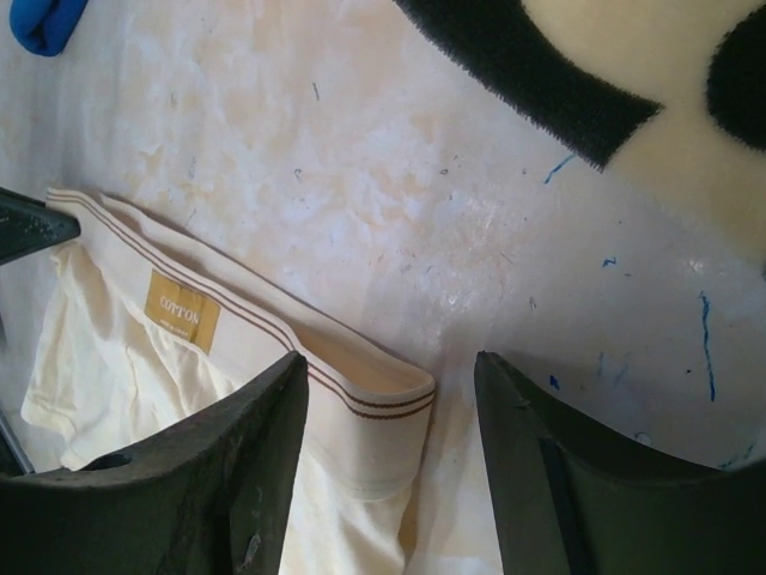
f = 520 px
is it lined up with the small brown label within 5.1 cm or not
No
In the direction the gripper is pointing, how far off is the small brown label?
~6.9 cm
